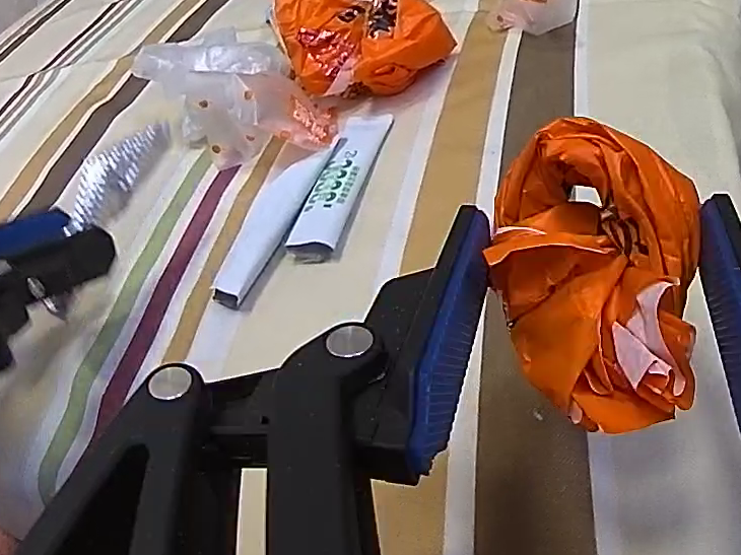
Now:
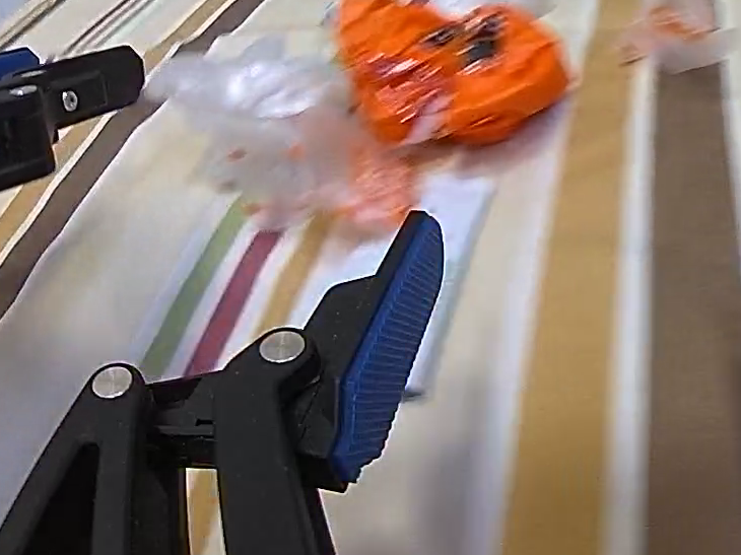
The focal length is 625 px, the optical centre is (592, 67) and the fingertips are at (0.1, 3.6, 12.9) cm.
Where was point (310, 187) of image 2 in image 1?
[256, 119]
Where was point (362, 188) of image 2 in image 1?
[295, 120]
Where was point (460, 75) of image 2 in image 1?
[365, 40]
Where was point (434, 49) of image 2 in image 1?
[346, 22]
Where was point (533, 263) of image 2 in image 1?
[419, 168]
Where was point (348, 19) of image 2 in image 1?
[282, 4]
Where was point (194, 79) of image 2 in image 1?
[167, 58]
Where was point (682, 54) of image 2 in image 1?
[540, 18]
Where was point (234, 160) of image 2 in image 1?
[200, 110]
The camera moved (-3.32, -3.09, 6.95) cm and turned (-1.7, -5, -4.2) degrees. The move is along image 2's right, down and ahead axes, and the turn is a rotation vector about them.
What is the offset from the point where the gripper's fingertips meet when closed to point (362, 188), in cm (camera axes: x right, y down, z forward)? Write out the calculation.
Same point in image 1: (295, 120)
Lens distortion: noticeable, but triangulation still works here
With the camera's turn undone = (295, 120) rotated by (1.7, 5, 4.2) degrees = (357, 81)
Disparity in y = 81 - 188 = -107 px
Pixels from centre = 81 - 67 = 14 px
Depth = (focal length · move down - pixels from centre · move ahead) / disparity = (625 · (-3.09) - 14 · 6.95) / (-107) = (-1931.25 - 97.3) / (-107) = -2028.55 / (-107) = 19.0 cm
Right of the camera ≈ -7.4 cm
Down from the camera ≈ 3.9 cm
Offset = (right, down, depth) - fingertips = (-7.4, 3.9, 19.0) - (0.1, 3.6, 12.9) = (-7.5, 0.3, 6.1) cm
If I closed now, would that point be between the fingertips? no
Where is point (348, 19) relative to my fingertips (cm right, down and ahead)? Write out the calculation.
Same point in image 1: (282, 4)
Lens distortion: too large to triangulate
Depth ≈ 21.0 cm
Right of the camera ≈ -8.7 cm
Down from the camera ≈ -1.7 cm
Offset = (right, down, depth) - fingertips = (-8.7, -1.7, 21.0) - (0.1, 3.6, 12.9) = (-8.8, -5.3, 8.1) cm
If I closed now, would that point be between the fingertips? no
